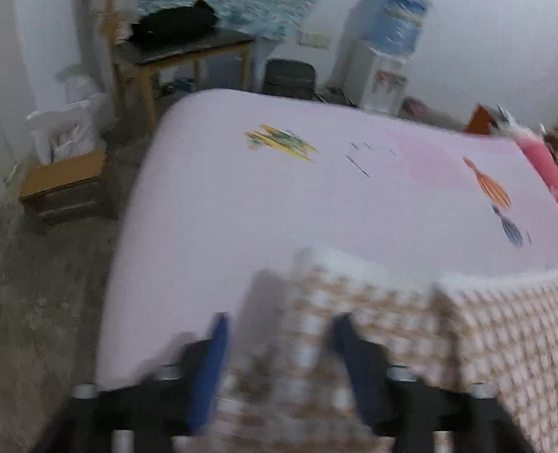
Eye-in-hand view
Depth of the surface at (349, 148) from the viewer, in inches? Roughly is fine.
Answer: 10in or so.
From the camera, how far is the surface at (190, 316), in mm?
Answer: The depth is 141mm.
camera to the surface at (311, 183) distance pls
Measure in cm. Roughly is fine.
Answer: Roughly 22cm from the viewpoint.
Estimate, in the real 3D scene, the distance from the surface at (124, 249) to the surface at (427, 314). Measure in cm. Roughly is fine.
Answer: Around 20cm.
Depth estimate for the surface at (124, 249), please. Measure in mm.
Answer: That's 170mm.
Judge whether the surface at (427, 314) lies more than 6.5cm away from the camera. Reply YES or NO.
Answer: YES
